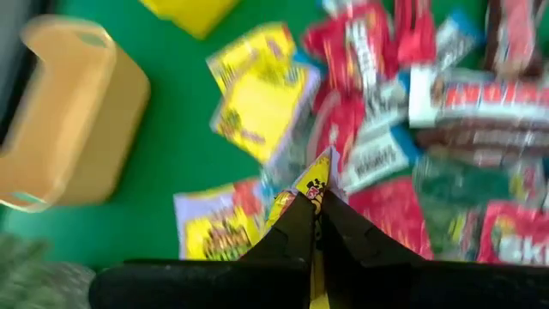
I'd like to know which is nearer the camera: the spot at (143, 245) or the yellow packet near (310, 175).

The yellow packet near (310, 175) is in front.

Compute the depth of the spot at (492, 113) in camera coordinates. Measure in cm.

I'd estimate 17.7 cm.

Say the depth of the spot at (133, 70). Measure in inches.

9.6 in, roughly.

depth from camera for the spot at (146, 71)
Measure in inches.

About 11.2 in from the camera.

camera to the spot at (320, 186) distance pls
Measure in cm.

About 10.0 cm.

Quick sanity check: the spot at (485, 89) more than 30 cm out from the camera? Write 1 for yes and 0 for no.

0

